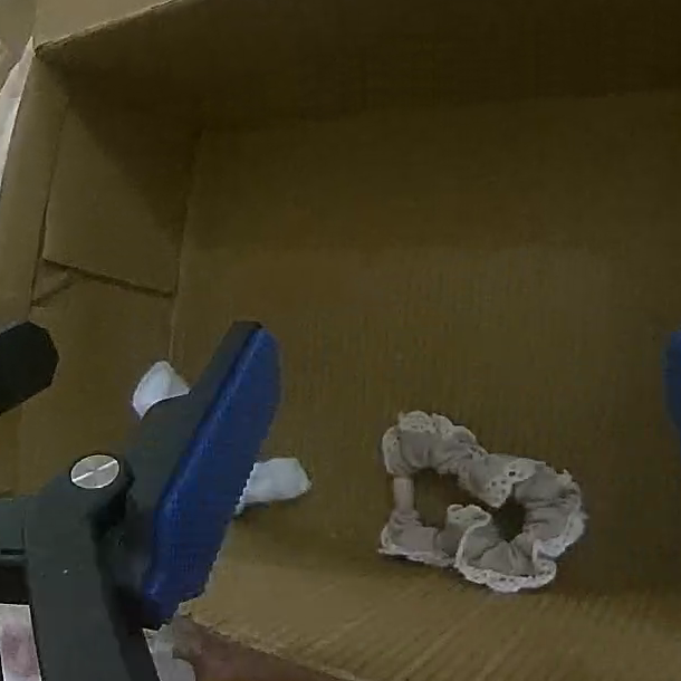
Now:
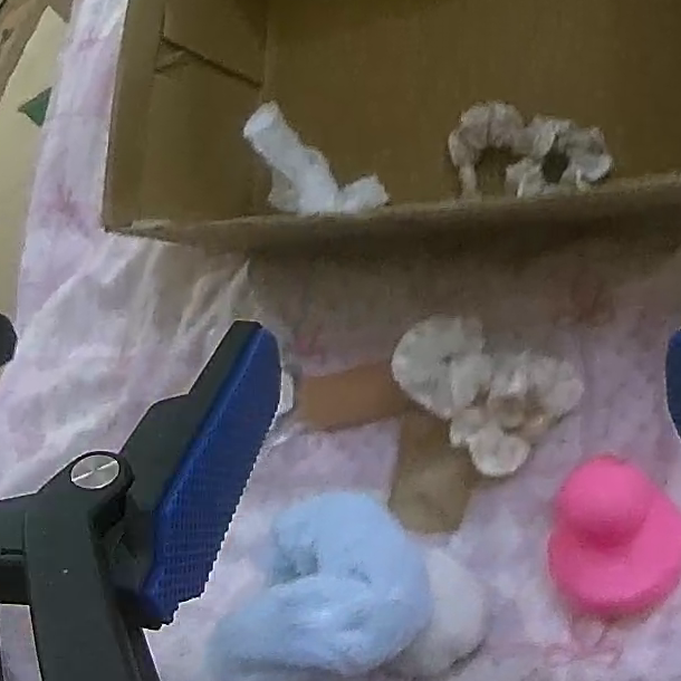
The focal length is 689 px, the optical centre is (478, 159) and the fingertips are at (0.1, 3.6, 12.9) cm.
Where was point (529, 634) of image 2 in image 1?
out of view
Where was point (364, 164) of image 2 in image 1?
[283, 437]
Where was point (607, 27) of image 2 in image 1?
[605, 325]
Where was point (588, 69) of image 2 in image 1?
[572, 383]
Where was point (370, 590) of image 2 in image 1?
out of view
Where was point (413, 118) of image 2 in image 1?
[346, 391]
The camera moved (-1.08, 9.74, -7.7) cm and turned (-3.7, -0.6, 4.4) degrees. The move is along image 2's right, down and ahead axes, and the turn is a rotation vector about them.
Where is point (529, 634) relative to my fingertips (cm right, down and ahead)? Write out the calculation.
In image 1: out of view, so can't triangulate
Depth ≈ 18.1 cm
Right of the camera ≈ 1.6 cm
Down from the camera ≈ 15.1 cm
From the fingertips = (right, down, depth) − fingertips = (1.6, 15.1, 18.1) − (0.1, 3.6, 12.9) = (1.5, 11.5, 5.2) cm
Between the fingers? no
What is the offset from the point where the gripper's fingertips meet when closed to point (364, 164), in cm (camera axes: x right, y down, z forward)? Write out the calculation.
In image 1: (283, 437)
Lens distortion: too large to triangulate
Depth ≈ 33.7 cm
Right of the camera = (x − centre x) × depth / focal length = (364 − 478) × 33.7 / 689 = -5.6 cm
Down from the camera = (y − centre y) × depth / focal length = (164 − 159) × 33.7 / 689 = 0.2 cm
From the fingertips = (right, down, depth) − fingertips = (-5.6, 0.2, 33.7) − (0.1, 3.6, 12.9) = (-5.7, -3.4, 20.8) cm
Between the fingers? no
